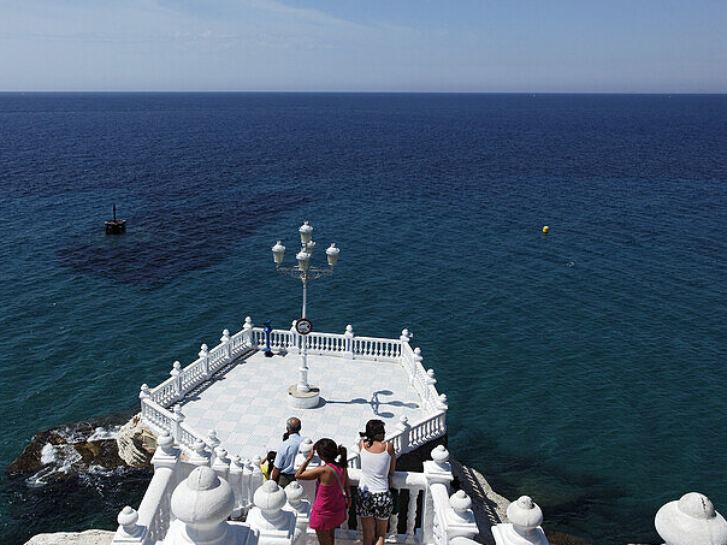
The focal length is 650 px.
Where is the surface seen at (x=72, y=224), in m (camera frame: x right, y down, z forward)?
(-19.98, -3.31, 42.61)

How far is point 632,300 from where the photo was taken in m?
32.3

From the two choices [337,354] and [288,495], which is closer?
[288,495]

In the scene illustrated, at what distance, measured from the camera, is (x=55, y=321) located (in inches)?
1060

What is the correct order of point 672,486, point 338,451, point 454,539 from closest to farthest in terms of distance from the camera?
point 454,539 → point 338,451 → point 672,486

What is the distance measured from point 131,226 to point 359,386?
30.2 metres

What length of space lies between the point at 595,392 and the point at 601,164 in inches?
2472

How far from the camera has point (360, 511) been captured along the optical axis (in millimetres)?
8668

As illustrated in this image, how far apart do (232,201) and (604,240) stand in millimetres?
27959

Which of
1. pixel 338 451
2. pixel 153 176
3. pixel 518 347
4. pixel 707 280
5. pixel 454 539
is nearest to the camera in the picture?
pixel 454 539

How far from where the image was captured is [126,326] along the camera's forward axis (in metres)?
26.9

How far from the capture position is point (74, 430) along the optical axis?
767 inches

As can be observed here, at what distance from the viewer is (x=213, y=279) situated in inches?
1294

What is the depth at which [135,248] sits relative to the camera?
37923 millimetres

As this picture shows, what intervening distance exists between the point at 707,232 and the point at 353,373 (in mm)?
34976

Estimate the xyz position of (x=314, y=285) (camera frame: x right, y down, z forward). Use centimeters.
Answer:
(-258, 68, 3309)

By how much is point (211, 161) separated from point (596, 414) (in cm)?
6407

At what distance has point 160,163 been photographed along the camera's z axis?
7540 cm

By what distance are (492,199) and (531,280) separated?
72.7 feet

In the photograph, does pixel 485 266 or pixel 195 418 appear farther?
pixel 485 266

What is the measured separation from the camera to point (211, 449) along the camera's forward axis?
13.7m

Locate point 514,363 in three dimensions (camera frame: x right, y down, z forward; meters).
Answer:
(5.58, 3.47, 25.49)

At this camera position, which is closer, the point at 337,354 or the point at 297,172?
the point at 337,354
